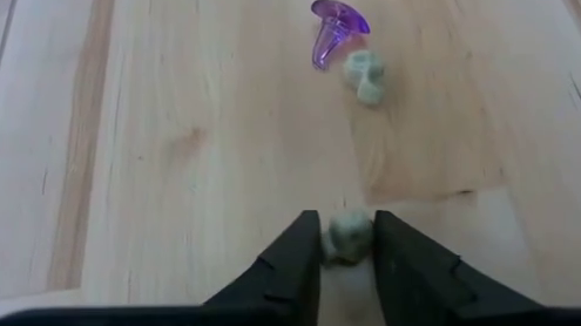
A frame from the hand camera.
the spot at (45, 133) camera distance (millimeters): 139
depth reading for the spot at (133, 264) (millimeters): 116
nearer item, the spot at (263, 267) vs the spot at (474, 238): spot at (263, 267)
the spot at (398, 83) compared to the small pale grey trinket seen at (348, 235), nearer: small pale grey trinket seen at (348, 235)
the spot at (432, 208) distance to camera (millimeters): 112
